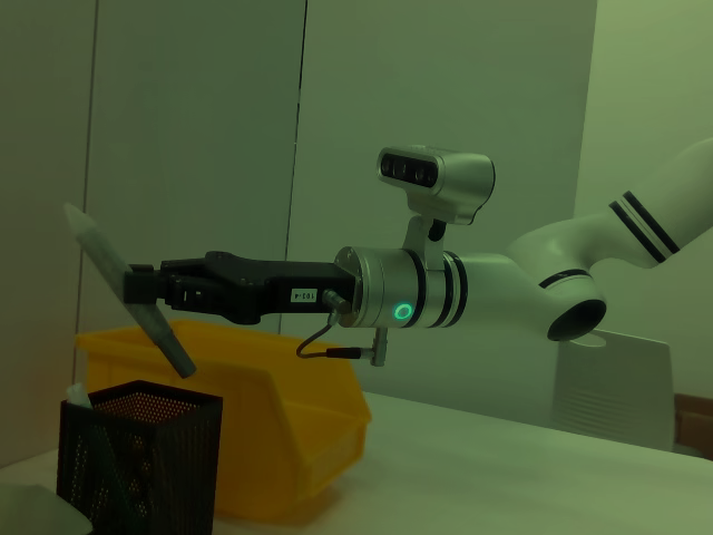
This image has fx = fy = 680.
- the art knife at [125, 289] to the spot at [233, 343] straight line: 9.0 inches
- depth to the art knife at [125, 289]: 17.5 inches
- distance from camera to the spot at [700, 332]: 97.2 inches
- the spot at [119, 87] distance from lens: 26.1 inches
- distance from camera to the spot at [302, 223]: 39.9 inches
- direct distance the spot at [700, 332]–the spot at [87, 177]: 94.3 inches
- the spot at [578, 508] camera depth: 24.1 inches
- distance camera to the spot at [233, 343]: 26.1 inches
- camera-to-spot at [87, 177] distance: 25.1 inches
